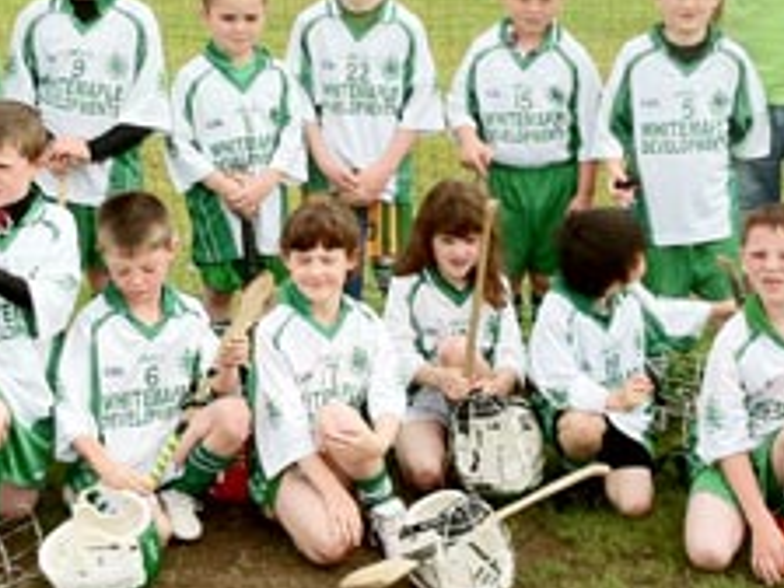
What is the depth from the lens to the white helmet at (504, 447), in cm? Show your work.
Opposite edges: (497, 396), (497, 498)
True span parallel to the image plane ~ 29.4 cm
Span in pixels = 498 - 396 = 102 px
Focal length ~ 1450 px
Depth = focal length * true span / span in pixels = 1450 * 29.4 / 102 = 417.9 cm
